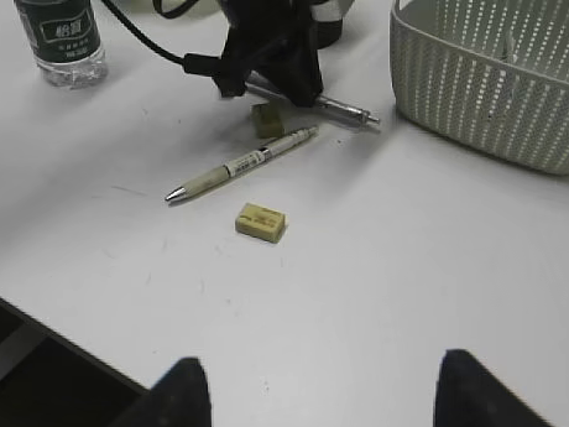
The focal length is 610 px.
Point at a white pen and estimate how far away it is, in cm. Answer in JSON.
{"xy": [252, 160], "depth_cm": 48.6}
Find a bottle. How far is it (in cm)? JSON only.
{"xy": [61, 27], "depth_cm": 49.9}
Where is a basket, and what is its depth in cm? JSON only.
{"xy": [528, 81], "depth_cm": 43.6}
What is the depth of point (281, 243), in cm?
44.2
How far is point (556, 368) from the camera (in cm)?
38.5
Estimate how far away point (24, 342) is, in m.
1.147
